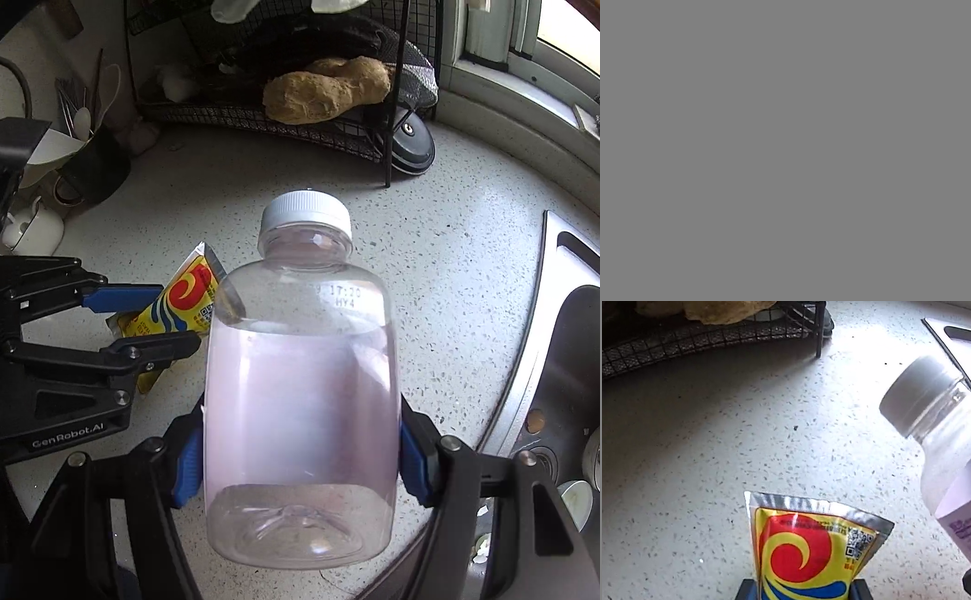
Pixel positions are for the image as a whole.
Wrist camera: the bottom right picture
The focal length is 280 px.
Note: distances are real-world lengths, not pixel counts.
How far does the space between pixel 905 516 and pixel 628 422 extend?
0.728 feet

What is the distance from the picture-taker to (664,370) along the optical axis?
0.762 feet

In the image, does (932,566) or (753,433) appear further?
(753,433)

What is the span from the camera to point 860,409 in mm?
208

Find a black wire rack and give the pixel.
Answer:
(623,338)

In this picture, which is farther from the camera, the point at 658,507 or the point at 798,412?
the point at 798,412

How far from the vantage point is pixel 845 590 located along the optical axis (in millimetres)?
99

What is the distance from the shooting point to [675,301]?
0.595 ft

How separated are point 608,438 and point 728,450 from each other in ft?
0.358

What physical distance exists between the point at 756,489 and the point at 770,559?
6.9 cm

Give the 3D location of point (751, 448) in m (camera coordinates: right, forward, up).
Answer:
(-0.023, 0.188, 0.001)

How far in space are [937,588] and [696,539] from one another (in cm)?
15.4

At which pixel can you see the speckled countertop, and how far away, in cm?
[636, 503], 16.8 cm

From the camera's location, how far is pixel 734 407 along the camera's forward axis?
0.208 meters

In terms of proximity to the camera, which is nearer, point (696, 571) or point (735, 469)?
point (696, 571)

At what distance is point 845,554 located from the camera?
10.6 cm

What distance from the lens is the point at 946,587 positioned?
0.139 meters

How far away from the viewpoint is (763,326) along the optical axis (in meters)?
0.214

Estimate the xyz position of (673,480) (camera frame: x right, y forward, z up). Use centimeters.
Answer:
(-7.7, 17.7, -1.8)
